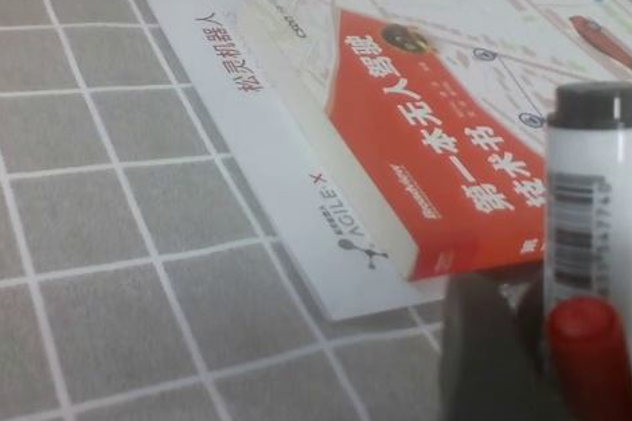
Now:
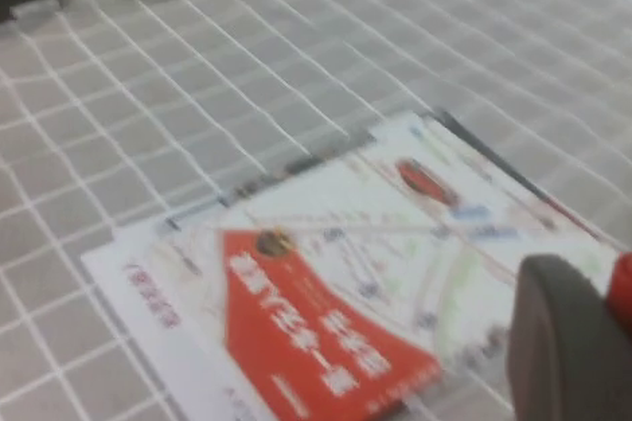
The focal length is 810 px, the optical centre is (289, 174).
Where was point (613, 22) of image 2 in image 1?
out of view
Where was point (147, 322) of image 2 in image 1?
[218, 79]
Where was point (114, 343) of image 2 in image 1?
[168, 87]
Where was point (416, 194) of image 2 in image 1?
[596, 51]
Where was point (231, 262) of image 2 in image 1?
[348, 40]
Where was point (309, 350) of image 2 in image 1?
[445, 153]
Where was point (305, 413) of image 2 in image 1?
[435, 216]
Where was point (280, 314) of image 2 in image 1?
[408, 106]
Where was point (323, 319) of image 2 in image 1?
[467, 129]
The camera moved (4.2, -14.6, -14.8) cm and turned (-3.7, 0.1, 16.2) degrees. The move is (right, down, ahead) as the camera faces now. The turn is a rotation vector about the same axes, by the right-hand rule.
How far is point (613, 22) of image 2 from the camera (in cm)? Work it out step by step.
Match in image 1: out of view, so can't triangulate
Estimated depth: about 78.1 cm
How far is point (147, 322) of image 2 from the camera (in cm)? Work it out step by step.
Match in image 1: (218, 79)
Lens distortion: small
Corrected for the turn = (218, 79) rotated by (3.7, -0.1, -16.2) degrees = (185, 50)
Parallax in y = 50 - 322 = -272 px
Pixels from centre = 50 - 174 = -124 px
Depth = (focal length * move down - pixels from centre * move ahead) / parallax = (810 * (-14.6) - (-124) * (-14.8)) / (-272) = (-11826 - 1835.2) / (-272) = -13661.2 / (-272) = 50.2 cm
